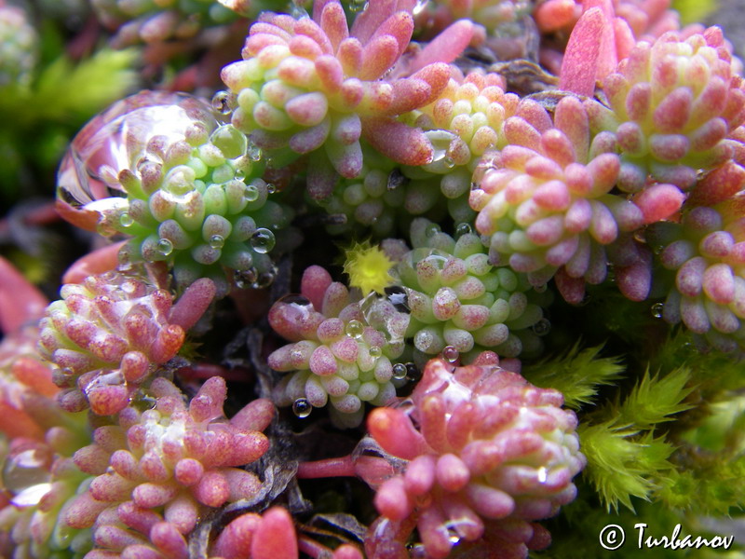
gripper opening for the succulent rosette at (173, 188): 13 millimeters
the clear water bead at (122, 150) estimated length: 11 millimeters
